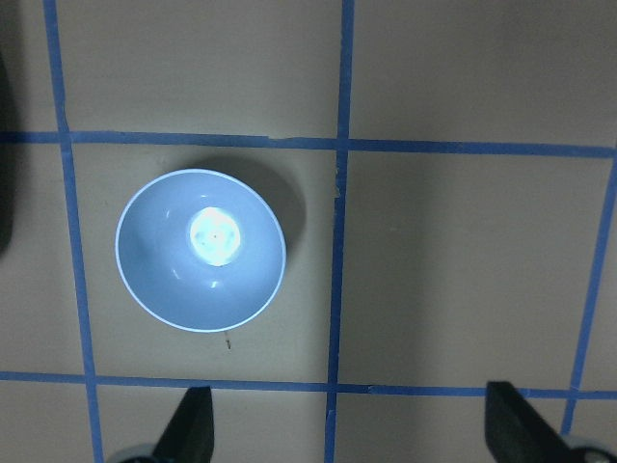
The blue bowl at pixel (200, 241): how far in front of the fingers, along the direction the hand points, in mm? 251 mm
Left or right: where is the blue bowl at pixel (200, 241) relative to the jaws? left
